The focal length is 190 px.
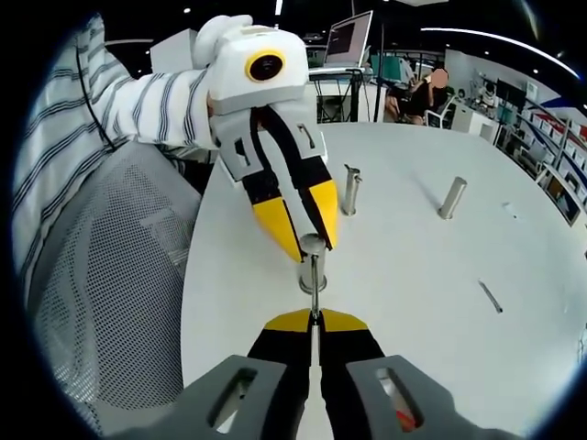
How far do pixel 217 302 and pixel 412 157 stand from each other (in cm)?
43.9

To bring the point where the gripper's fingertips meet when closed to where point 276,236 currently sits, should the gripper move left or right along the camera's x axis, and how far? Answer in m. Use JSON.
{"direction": "left", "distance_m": 0.023}

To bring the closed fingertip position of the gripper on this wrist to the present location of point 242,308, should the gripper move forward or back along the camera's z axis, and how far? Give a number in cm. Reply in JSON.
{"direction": "forward", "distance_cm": 4.1}

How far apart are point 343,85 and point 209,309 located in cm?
194.9

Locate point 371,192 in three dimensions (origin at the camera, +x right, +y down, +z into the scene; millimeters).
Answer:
(98, -48, 278)

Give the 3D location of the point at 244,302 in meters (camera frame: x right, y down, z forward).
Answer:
(-0.059, 0.075, 0.171)

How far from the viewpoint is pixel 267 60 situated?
0.290 ft

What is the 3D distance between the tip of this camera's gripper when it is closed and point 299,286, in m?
0.06

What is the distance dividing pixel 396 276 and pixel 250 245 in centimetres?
16.5

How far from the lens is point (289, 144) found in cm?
14.4

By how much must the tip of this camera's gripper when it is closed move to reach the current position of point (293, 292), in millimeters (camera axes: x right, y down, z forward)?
(-16, 2, 52)

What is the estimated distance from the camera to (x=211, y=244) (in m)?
0.22

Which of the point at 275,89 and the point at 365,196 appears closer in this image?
the point at 275,89

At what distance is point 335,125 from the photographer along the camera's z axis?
0.51 meters

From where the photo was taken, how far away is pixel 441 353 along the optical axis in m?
0.12

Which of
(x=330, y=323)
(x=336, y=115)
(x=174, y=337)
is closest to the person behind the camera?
(x=330, y=323)

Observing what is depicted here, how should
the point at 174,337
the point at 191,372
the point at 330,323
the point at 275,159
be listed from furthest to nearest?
the point at 275,159, the point at 174,337, the point at 191,372, the point at 330,323

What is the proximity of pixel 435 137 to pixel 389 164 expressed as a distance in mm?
331

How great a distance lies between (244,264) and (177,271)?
0.10m

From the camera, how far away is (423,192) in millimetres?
277

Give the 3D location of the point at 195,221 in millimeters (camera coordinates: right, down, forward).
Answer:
(-173, -6, 274)

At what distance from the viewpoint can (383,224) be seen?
0.766 feet

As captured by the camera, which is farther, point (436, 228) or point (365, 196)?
point (365, 196)

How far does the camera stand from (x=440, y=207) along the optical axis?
0.25m

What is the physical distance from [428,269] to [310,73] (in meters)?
0.57

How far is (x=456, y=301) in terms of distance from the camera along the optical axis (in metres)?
0.15

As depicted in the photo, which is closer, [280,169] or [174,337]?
[174,337]
